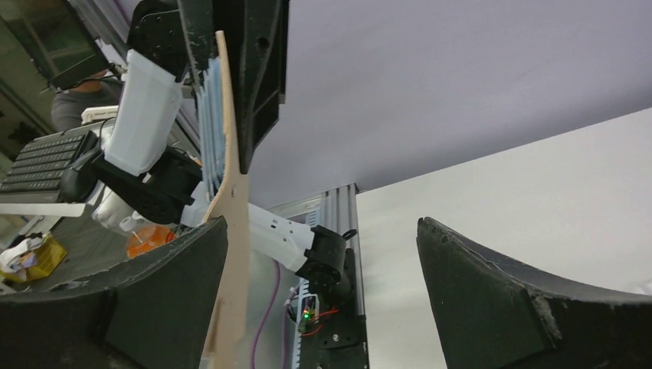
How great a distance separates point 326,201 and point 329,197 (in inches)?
0.52

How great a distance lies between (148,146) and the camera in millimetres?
404

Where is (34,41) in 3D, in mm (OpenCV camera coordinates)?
(-524, -262, 598)

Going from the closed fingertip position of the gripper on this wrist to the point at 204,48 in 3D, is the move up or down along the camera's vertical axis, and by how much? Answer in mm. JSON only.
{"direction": "up", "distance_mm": 100}

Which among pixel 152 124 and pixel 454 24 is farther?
pixel 454 24

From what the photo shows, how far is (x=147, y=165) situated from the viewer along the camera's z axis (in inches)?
16.70

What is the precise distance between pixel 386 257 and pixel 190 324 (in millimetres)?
561

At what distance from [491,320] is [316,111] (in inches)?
26.62

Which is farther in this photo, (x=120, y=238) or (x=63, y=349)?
(x=120, y=238)

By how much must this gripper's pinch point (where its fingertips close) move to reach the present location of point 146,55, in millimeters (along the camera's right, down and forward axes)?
(-176, -147, 181)

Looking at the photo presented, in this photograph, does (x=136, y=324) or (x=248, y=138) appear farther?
(x=248, y=138)

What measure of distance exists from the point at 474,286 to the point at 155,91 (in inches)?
14.57

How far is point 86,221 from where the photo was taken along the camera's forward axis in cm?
340.1

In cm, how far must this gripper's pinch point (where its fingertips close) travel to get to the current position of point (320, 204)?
68.7

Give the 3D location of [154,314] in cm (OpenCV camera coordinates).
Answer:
(-4.4, 3.4, 8.6)

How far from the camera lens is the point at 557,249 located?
518 mm

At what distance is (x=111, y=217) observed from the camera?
706 mm

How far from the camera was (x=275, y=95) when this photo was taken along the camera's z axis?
0.826ft

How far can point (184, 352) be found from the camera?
0.338 feet

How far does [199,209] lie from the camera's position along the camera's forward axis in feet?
1.52

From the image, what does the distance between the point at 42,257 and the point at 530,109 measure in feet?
11.87

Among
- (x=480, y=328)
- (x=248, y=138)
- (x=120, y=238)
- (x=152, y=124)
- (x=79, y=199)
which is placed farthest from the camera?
(x=120, y=238)

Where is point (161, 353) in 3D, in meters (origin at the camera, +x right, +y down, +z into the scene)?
(-0.044, 0.045, 0.089)

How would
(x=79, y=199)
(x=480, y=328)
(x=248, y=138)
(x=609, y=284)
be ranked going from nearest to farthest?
(x=480, y=328) → (x=248, y=138) → (x=609, y=284) → (x=79, y=199)

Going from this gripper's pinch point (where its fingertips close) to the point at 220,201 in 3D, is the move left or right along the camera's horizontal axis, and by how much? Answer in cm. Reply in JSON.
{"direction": "left", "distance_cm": 4.3}

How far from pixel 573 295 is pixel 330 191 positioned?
31.41 inches

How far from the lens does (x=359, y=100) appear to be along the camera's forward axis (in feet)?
2.32
